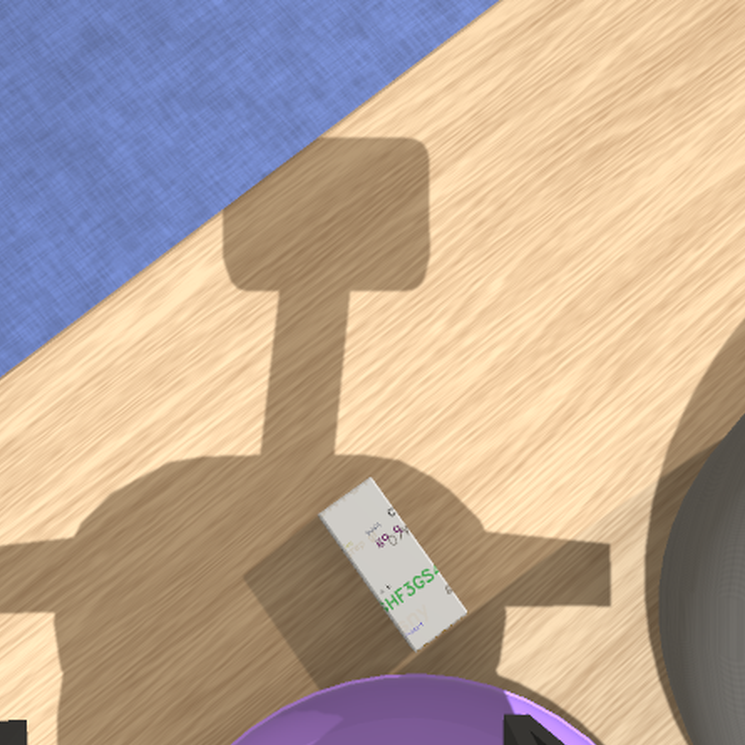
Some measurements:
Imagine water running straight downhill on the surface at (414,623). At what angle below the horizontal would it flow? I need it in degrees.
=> 0
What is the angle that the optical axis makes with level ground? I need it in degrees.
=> 79
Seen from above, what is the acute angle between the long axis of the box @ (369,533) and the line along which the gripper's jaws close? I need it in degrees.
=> 55
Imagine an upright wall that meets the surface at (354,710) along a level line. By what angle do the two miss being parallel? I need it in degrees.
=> 57
